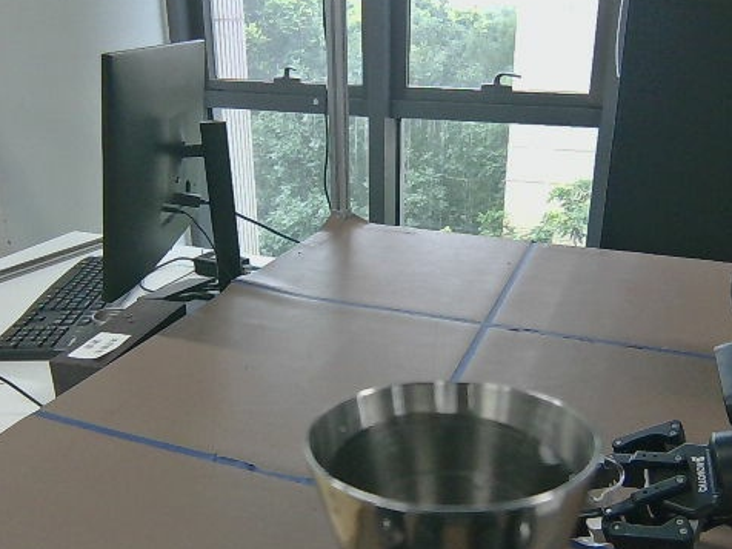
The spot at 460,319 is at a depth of 39.3 in.
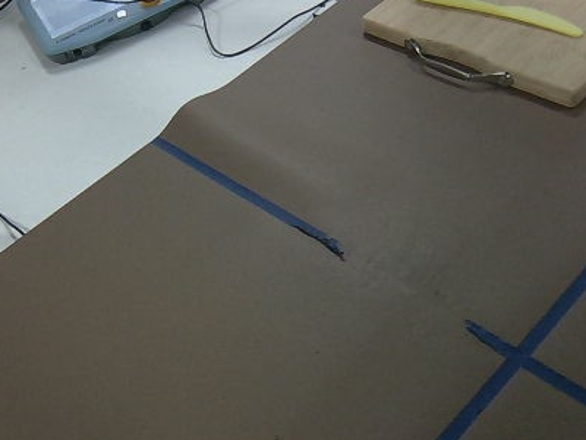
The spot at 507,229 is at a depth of 20.3 in.
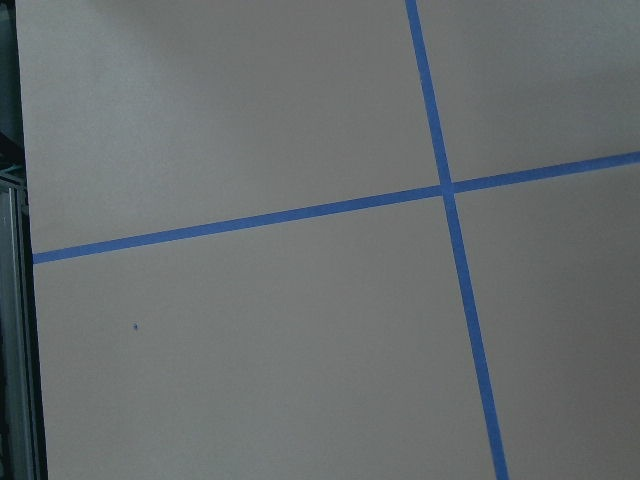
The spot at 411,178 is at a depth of 16.5 in.
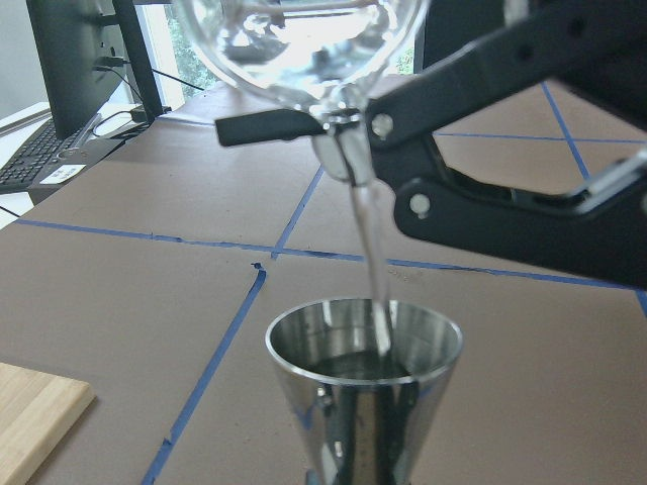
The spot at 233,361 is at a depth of 17.2 in.
